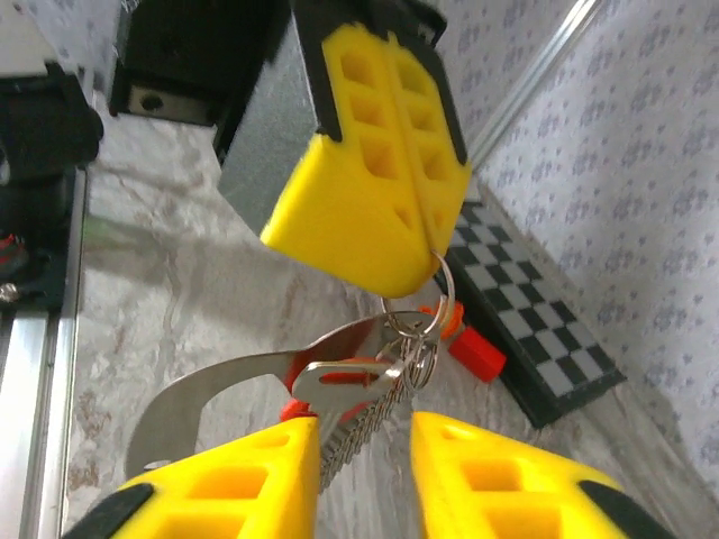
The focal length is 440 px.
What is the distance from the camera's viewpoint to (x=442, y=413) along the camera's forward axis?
18.38 inches

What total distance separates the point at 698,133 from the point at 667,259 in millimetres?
188

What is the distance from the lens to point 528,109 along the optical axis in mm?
880

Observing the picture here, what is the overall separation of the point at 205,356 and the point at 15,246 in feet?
0.594

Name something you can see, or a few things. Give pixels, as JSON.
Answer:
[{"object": "flat silver key", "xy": [351, 376]}, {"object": "red tag", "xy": [296, 409]}]

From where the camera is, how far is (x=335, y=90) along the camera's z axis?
0.314 feet

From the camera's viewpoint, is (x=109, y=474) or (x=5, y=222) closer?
(x=109, y=474)

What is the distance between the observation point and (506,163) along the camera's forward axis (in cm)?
92.3

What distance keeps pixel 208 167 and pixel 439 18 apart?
476 millimetres

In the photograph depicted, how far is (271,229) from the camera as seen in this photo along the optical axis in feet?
0.348

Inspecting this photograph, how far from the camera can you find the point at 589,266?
75.6cm

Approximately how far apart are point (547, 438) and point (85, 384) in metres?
0.477

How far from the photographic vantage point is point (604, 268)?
733mm

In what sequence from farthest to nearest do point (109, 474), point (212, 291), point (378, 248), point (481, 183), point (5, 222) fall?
point (481, 183), point (212, 291), point (5, 222), point (109, 474), point (378, 248)

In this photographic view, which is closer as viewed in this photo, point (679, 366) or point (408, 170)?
point (408, 170)

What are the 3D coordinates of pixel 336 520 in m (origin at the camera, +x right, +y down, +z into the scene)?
(-0.020, 0.200, 0.348)

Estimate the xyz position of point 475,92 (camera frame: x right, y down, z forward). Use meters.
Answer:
(0.223, -0.345, 0.848)

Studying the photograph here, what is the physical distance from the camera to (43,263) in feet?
1.237
